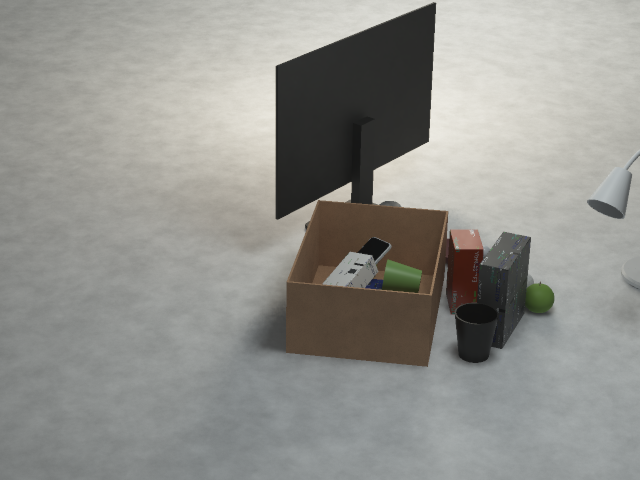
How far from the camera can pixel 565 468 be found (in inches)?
107.15

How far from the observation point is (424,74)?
12.026 ft

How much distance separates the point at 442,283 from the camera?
3324 mm

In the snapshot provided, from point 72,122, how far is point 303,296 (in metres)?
1.43

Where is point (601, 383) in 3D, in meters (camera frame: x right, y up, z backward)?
(0.577, -0.294, -2.986)

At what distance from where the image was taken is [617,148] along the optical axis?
13.361ft

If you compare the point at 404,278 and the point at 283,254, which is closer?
the point at 404,278

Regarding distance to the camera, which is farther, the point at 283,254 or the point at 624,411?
the point at 283,254

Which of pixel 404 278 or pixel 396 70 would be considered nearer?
pixel 404 278

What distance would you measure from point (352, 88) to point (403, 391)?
82.8cm

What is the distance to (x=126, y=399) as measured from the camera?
2.91m

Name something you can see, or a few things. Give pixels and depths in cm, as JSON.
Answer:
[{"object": "box", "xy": [353, 271], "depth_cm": 308.6}]

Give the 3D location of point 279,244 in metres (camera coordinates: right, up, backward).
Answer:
(-0.098, -0.011, -3.520)

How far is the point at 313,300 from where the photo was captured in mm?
3007

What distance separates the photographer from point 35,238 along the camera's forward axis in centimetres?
353.0

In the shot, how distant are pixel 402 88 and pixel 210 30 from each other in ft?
4.83

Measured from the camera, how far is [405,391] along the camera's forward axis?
9.674 feet

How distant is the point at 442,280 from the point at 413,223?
146 mm
